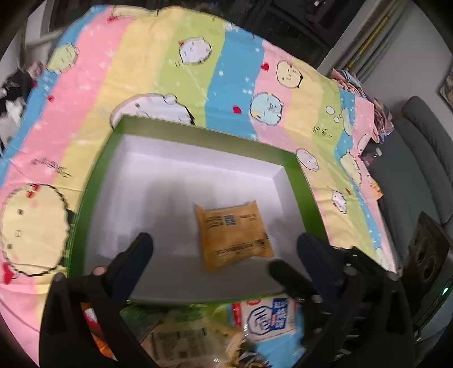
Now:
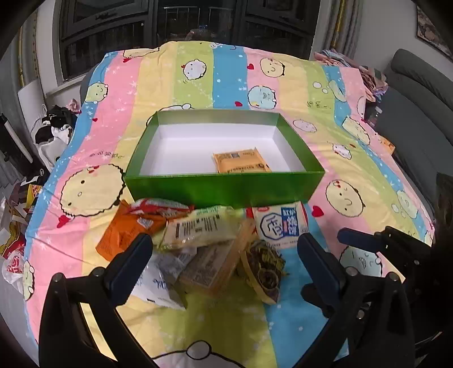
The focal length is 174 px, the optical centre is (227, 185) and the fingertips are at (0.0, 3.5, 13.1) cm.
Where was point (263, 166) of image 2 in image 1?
[263, 242]
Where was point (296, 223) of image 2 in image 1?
[284, 315]
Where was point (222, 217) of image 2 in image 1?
[208, 331]
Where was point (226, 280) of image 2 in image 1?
out of view
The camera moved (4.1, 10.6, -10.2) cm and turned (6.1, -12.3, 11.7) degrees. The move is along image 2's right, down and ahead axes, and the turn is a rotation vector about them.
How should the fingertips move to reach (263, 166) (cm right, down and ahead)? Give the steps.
Match in image 1: (263, 242)
Lens distortion: small
With the camera's turn undone = (263, 242) rotated by (-6.1, 12.3, -11.7) degrees = (321, 255)
Shift in y = 255 - 166 = 89 px
Pixels from centre = 255 - 185 = 70 px
Depth = (focal length * move down - pixels from centre * move ahead) / shift = (174 * 10.6 - 70 * (-10.2)) / 89 = (1844.4 - (-714)) / 89 = 2558.4 / 89 = 28.7 cm
Right of the camera ~ 6.1 cm
Down from the camera ~ -3.1 cm
Offset = (right, down, depth) - fingertips = (6.1, -3.1, 28.7) - (0.0, 3.5, 13.1) = (6.1, -6.6, 15.6) cm
Between the fingers? no
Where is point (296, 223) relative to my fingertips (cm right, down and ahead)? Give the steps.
Match in image 1: (284, 315)
Lens distortion: too large to triangulate
Depth by eye ~ 22.7 cm
Right of the camera ~ 9.7 cm
Down from the camera ~ 5.3 cm
Offset = (right, down, depth) - fingertips = (9.7, 5.3, 22.7) - (0.0, 3.5, 13.1) = (9.7, 1.8, 9.6) cm
Between the fingers? no
